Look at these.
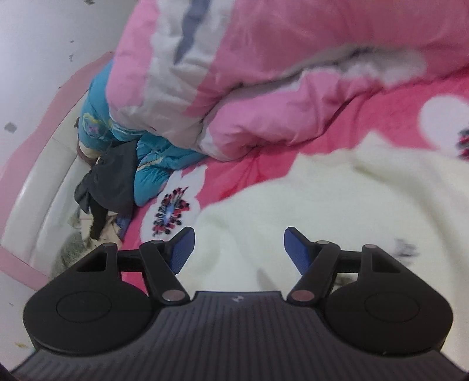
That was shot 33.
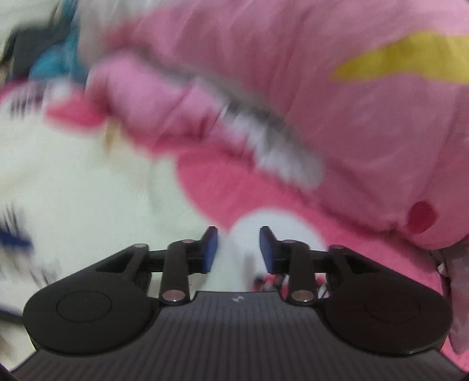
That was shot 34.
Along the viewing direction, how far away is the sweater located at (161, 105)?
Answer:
9 inches
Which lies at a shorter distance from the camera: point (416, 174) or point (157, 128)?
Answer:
point (416, 174)
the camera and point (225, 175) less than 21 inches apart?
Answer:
yep
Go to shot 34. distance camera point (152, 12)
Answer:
7 inches
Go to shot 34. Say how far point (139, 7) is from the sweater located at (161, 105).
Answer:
5 inches
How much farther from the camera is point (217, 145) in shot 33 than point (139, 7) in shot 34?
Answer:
7 inches
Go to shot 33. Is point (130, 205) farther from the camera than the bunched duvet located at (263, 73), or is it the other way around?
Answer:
point (130, 205)
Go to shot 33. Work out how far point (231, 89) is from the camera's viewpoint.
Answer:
13 inches
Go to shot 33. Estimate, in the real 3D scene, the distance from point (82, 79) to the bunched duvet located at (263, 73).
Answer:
51 inches
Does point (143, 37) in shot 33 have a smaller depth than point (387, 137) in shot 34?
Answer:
nope
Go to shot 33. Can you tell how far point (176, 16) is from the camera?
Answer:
9 inches
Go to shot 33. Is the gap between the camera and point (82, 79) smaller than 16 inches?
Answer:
nope
